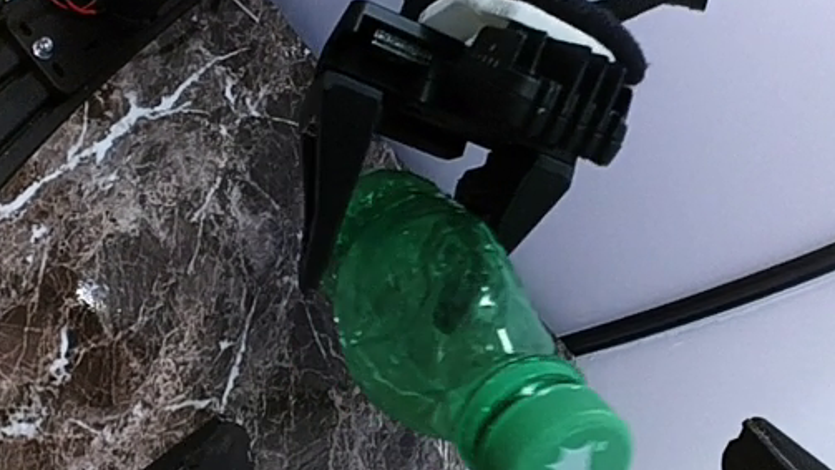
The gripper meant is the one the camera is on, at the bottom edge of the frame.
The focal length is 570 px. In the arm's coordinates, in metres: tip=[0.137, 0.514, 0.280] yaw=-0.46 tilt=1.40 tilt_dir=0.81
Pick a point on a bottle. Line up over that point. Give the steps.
Bottle: pixel (447, 346)
Going straight down, the gripper lands at: (491, 457)
Error right in the picture ≈ 0.008 m (measured in the arm's xy plane; from this camera angle, the point appears left of the landing spot)
Error up in the picture ≈ 0.032 m
Picture right, in the arm's axes = (cos(yaw), sin(yaw)) = (cos(-0.46), sin(-0.46)) = (0.896, -0.444)
Picture up, in the arm's axes = (-sin(yaw), cos(yaw)) = (0.444, 0.896)
Move = error right × picture right + error up × picture up = 0.008 × (0.896, -0.444) + 0.032 × (0.444, 0.896) = (0.021, 0.025) m
New position = tip + move = (0.137, 0.514) + (0.021, 0.025) = (0.158, 0.539) m
Distance to move = √(0.021² + 0.025²) = 0.033 m
Lined up before the move (within 0.02 m)? 0.033 ≥ 0.02, so no
